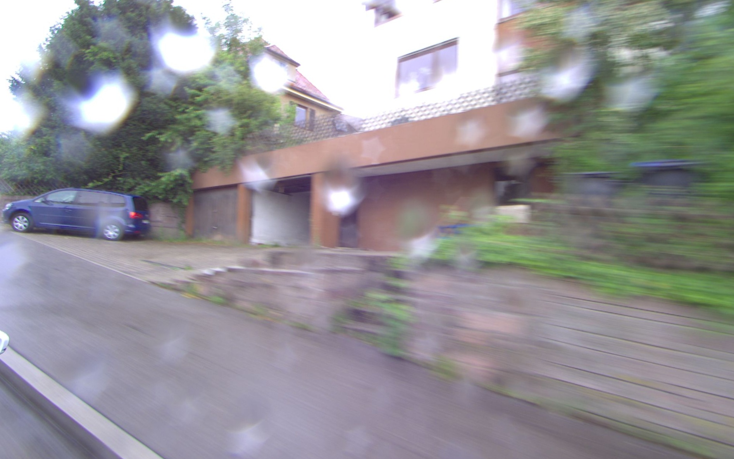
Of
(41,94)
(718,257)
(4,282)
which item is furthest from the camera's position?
(41,94)

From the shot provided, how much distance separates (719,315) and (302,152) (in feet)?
35.0

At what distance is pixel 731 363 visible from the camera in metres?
2.75

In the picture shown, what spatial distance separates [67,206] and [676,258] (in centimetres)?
1585

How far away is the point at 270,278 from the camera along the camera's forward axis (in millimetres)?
5195

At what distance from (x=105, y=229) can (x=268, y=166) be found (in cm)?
595

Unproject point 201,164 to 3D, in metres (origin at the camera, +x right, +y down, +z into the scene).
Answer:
(-6.59, -2.50, 15.35)

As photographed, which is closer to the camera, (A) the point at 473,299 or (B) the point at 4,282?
(A) the point at 473,299

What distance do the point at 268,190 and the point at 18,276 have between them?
28.7 ft

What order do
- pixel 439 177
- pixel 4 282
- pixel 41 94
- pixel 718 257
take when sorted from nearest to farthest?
pixel 718 257 < pixel 4 282 < pixel 439 177 < pixel 41 94

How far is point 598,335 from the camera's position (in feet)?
10.4

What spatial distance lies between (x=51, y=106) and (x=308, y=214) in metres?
10.2

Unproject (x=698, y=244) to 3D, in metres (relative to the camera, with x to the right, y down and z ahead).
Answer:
(2.58, 0.11, 2.96)

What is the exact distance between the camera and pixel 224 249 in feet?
39.3

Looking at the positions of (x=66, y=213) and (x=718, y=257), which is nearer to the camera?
(x=718, y=257)

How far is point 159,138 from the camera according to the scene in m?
14.6

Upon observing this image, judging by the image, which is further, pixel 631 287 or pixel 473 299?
pixel 473 299

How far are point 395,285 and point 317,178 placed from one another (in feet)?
22.5

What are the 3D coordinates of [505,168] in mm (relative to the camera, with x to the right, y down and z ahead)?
(3654, -1540, 10094)

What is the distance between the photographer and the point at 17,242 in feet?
33.6

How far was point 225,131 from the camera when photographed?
1366cm

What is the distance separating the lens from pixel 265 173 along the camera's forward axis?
42.9 feet

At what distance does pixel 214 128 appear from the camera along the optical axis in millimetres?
13955
